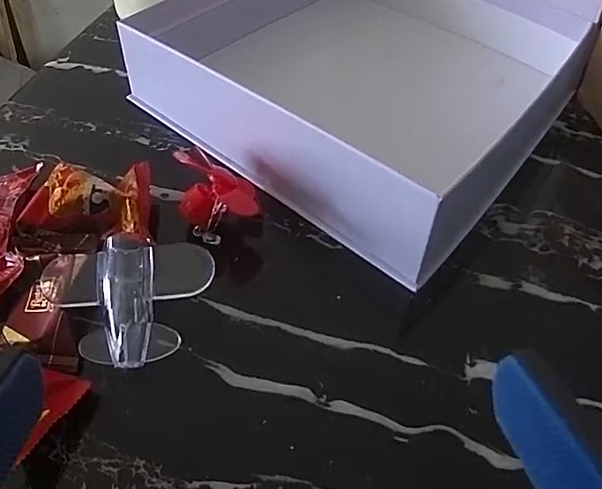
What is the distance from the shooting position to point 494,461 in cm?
19.3

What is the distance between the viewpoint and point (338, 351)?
0.740 ft

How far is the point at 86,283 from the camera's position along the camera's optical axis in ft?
0.735

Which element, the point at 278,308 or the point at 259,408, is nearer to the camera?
the point at 259,408

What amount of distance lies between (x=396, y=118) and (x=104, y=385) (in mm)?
222

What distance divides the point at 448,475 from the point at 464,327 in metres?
0.068

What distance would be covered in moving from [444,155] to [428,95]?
5.7cm

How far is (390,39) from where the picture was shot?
1.236ft

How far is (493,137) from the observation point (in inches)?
12.17

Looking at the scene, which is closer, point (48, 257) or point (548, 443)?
point (548, 443)

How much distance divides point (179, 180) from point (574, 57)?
0.242 meters

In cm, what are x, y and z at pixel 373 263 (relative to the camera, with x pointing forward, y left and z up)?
(25.4, -3.4, -0.9)

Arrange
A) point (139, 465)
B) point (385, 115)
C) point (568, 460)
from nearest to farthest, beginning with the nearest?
point (568, 460), point (139, 465), point (385, 115)

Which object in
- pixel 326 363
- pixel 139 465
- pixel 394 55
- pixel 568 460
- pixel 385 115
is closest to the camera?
pixel 568 460

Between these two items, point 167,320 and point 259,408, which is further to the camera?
point 167,320

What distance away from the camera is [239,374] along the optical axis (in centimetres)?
21.9

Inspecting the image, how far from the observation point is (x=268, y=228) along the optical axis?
26.8cm

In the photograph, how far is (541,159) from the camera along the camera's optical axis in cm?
30.3

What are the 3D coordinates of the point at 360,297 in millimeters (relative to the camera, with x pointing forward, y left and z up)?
(243, -27, -24)

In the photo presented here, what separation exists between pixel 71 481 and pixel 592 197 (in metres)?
0.300

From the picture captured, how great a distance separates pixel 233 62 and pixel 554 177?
225 mm

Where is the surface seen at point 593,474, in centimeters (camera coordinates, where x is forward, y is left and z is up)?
(7.1, -4.6, -3.7)

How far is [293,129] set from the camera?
23.7 centimetres
